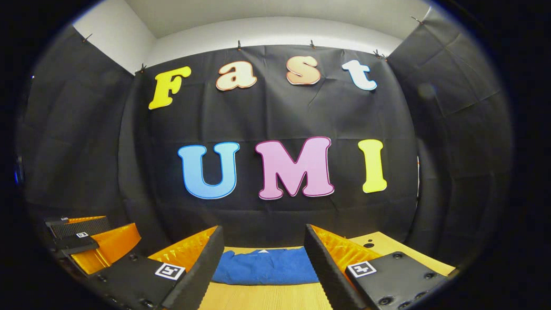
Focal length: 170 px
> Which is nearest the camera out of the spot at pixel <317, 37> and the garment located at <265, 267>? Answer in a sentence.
The garment located at <265, 267> sits closer.
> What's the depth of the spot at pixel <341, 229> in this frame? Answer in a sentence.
The depth is 80.9 cm.
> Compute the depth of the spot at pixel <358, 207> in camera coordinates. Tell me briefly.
82.1 cm or so.
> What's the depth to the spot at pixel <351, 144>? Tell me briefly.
Approximately 88.4 cm.
